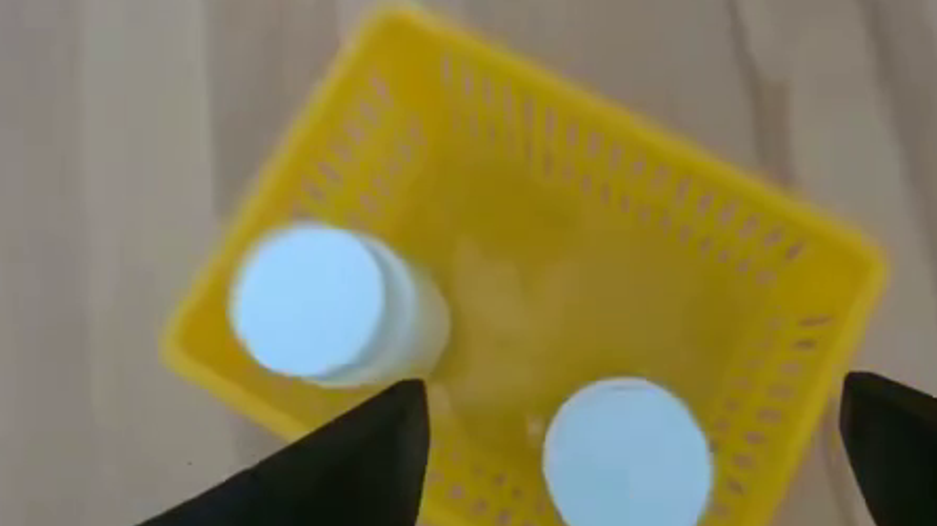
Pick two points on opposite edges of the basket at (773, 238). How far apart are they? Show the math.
Real size ~ 15.3 cm
Edge pixels: (257, 182), (797, 466)
Size in pixels = sqrt((797 - 257)**2 + (466 - 182)**2) = 610 px
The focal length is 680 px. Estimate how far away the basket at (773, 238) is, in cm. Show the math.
Distance from the camera = focal length * real size / size in pixels = 680 * 15.3 / 610 = 17.1 cm
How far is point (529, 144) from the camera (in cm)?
20.5
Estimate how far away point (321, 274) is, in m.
0.152
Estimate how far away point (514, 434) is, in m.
0.206
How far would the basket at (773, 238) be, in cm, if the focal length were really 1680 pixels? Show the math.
Distance from the camera = focal length * real size / size in pixels = 1680 * 15.3 / 610 = 42.1 cm
